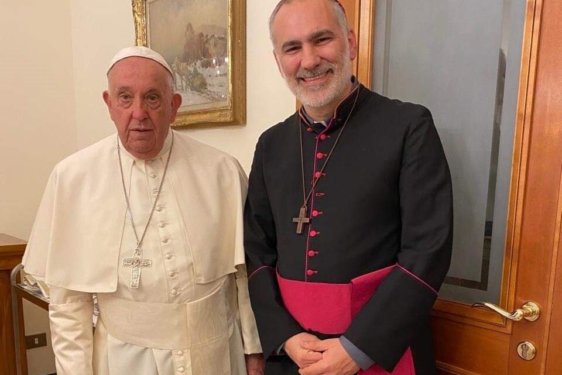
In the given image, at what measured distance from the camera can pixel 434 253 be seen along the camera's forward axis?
3.66 ft

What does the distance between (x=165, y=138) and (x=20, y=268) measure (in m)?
1.62

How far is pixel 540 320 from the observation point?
124cm

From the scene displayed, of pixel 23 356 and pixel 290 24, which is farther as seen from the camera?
pixel 23 356

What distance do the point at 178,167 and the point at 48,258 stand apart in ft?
1.69

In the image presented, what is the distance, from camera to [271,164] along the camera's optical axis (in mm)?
1437

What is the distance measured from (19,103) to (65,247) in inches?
94.2

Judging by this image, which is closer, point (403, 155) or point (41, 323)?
point (403, 155)

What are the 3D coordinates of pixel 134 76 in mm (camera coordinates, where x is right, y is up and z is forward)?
(-453, 345, 1359)

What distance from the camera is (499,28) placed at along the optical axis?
129cm

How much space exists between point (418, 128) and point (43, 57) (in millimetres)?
3267

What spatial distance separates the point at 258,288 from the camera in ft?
4.51

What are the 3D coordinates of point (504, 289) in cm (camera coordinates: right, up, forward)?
(66, -31, 131)

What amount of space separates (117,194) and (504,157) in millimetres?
1231

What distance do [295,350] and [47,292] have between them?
5.55 feet

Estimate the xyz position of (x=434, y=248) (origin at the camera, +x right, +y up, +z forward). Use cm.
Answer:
(39, -16, 112)

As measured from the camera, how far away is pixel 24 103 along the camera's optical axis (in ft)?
11.0

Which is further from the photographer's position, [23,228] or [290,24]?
[23,228]

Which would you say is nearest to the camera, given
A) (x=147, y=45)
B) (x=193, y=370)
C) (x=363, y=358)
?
(x=363, y=358)

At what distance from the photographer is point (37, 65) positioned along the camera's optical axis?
339 cm

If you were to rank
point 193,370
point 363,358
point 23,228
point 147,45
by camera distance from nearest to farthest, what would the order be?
point 363,358 → point 193,370 → point 147,45 → point 23,228

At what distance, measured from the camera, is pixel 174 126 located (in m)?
2.55

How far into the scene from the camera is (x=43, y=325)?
11.4ft
